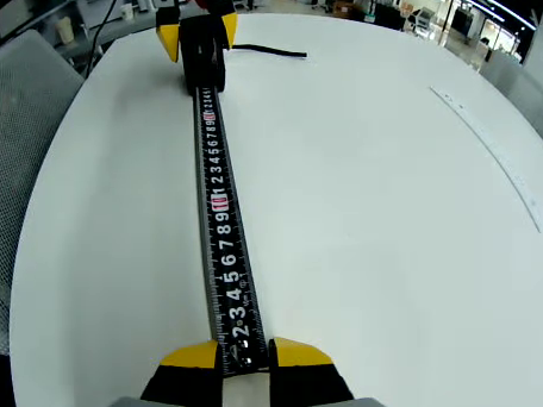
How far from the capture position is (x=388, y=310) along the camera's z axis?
138mm

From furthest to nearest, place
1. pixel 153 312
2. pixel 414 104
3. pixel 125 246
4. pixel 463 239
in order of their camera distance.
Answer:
pixel 414 104 > pixel 463 239 > pixel 125 246 > pixel 153 312

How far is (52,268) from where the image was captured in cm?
13.0

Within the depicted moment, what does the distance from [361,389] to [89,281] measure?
18.4 cm

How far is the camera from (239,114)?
23.7cm

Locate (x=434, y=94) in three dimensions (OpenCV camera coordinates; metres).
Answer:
(0.283, -0.191, 0.340)

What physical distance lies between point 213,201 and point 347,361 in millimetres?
129

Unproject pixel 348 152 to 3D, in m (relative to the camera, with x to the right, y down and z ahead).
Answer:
(0.069, -0.046, 0.216)

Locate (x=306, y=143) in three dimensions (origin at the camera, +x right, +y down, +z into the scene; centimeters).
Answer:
(3.1, -5.3, 21.8)

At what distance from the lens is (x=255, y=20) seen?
48.2cm

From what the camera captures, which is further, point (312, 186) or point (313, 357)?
point (312, 186)

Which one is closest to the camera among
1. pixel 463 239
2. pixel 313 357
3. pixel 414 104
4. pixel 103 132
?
pixel 313 357

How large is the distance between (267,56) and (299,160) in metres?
0.229

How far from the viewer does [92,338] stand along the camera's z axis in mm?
109

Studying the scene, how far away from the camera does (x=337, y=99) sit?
0.889 ft

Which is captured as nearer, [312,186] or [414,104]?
[312,186]

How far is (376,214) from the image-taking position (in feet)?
0.588

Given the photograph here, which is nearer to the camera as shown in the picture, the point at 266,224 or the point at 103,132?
the point at 266,224

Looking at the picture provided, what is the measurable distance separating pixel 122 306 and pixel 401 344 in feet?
0.579

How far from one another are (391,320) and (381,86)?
1.029ft

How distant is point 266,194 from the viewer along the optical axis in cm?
18.1

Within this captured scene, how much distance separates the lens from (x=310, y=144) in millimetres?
217
